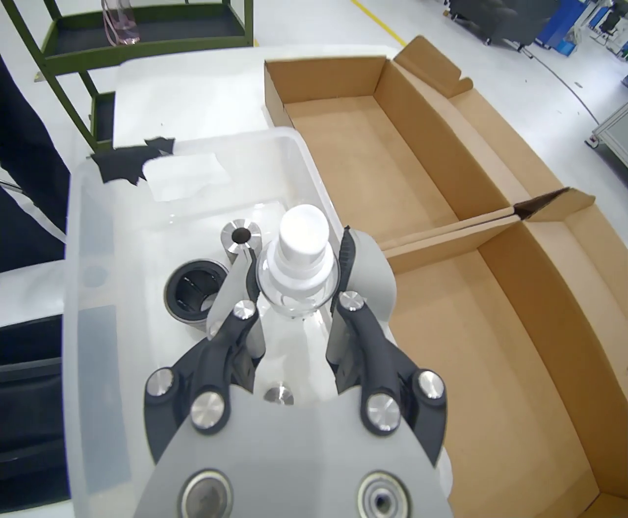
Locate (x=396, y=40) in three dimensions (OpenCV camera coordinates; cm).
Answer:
(91.5, -200.2, 208.2)

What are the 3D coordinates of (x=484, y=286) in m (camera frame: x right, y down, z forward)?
(0.225, 0.042, 0.276)

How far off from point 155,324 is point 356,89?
465mm

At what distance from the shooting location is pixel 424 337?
0.244 m

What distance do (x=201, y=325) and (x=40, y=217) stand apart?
4.275ft

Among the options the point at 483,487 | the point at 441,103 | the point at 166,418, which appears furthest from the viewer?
the point at 441,103

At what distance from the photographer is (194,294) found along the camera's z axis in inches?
8.24

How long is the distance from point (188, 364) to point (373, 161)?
0.354 meters

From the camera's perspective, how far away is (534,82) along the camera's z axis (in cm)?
212.8

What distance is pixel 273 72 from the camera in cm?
33.7

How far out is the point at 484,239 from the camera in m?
0.270

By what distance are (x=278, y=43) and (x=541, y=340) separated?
94.65 inches

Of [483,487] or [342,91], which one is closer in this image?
[483,487]

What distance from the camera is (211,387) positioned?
6.3 centimetres

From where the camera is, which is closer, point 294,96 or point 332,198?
point 332,198

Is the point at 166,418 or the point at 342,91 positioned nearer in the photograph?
the point at 166,418

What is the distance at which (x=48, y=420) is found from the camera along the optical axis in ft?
1.256

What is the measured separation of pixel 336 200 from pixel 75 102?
180.2 cm

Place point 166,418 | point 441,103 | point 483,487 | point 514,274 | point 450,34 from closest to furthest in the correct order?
point 166,418, point 483,487, point 514,274, point 441,103, point 450,34

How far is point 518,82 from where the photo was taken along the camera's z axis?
2.046m

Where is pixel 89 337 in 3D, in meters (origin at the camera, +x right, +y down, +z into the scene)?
(-0.145, 0.059, 0.157)

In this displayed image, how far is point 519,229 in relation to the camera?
0.805 feet

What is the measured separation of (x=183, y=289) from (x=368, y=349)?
0.545 feet
